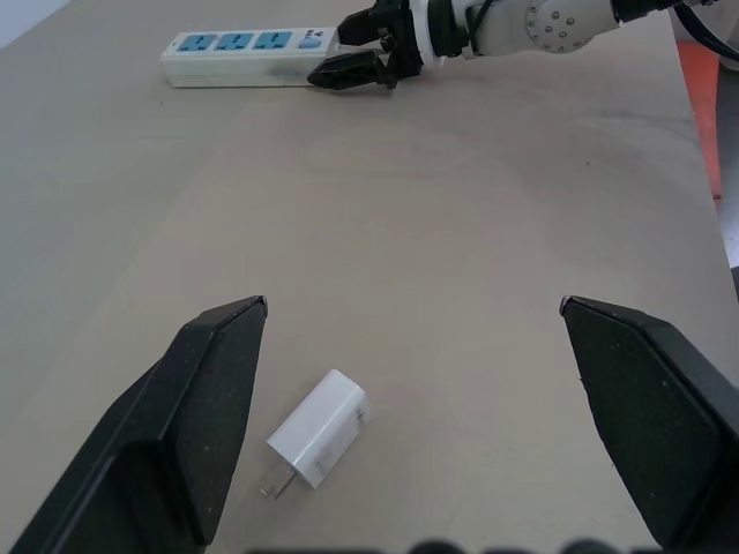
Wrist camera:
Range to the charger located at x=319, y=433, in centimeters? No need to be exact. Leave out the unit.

20

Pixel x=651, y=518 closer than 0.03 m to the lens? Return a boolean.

false

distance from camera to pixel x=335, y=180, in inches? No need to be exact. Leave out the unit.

14

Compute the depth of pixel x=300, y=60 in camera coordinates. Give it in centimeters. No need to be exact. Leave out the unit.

43

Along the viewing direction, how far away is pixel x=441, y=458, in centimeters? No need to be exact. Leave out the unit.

22

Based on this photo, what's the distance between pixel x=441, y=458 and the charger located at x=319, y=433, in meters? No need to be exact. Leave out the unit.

0.07

